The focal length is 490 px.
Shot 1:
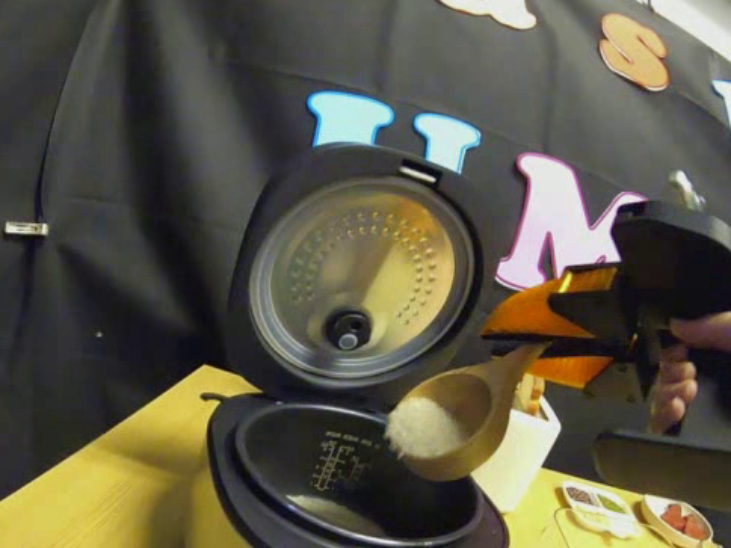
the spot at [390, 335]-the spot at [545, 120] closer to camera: The spot at [390, 335]
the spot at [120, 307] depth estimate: 846mm
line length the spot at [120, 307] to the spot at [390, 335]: 633mm
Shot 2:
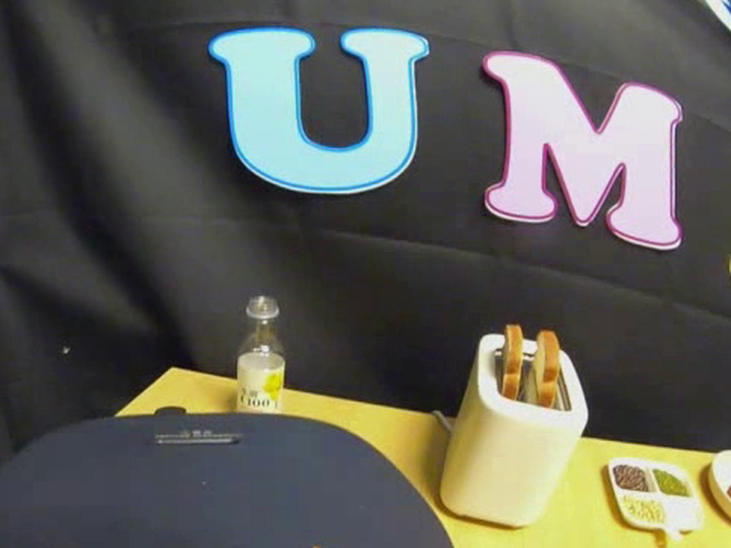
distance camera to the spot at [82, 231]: 714mm
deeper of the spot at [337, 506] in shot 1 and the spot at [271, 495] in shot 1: The spot at [337, 506] in shot 1
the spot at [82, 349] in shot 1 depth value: 827mm
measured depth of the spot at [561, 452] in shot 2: 430mm
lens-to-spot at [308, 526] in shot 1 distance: 241mm
